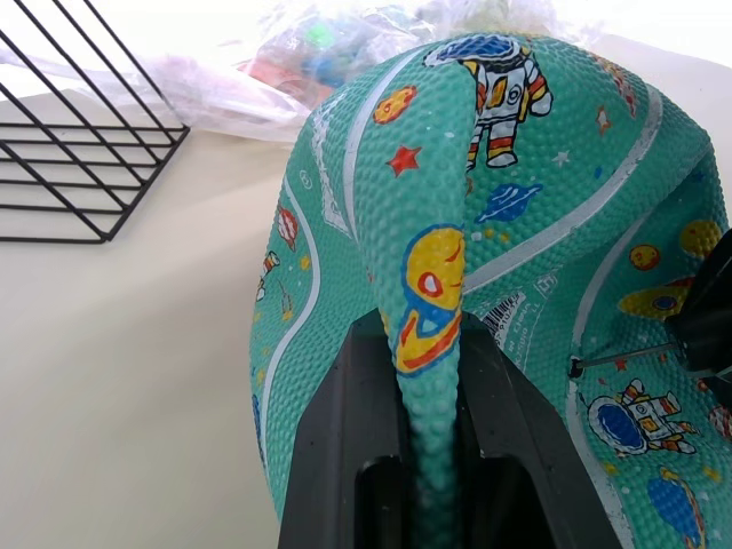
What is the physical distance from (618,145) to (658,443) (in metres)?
0.089

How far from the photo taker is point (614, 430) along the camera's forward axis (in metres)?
0.134

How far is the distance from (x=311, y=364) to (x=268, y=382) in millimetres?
16

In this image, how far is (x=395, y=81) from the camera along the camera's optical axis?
0.081m

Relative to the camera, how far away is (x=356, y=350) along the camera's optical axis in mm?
71

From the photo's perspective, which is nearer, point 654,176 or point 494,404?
point 494,404

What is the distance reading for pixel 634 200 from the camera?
11.1 centimetres

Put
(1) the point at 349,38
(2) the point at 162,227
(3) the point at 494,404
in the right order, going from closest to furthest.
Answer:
(3) the point at 494,404 < (2) the point at 162,227 < (1) the point at 349,38

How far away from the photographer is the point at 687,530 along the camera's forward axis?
0.394ft

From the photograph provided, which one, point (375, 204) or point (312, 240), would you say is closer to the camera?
point (375, 204)

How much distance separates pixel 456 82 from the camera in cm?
7.4

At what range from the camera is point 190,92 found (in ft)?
1.323

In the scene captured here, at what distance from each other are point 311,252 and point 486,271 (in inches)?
1.83

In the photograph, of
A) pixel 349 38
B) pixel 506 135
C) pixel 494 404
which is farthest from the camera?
pixel 349 38

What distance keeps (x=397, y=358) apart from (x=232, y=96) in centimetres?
38.0

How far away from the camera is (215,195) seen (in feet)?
1.103

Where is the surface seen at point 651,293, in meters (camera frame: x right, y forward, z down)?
(0.094, 0.145, 0.005)

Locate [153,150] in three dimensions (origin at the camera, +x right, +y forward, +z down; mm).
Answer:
(-174, 381, -107)

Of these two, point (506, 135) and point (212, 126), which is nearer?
point (506, 135)

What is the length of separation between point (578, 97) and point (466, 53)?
1.17 inches

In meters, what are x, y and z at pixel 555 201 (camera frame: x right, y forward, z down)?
(0.043, 0.100, -0.017)

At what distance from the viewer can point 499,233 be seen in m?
0.101

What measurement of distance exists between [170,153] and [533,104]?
34.9cm
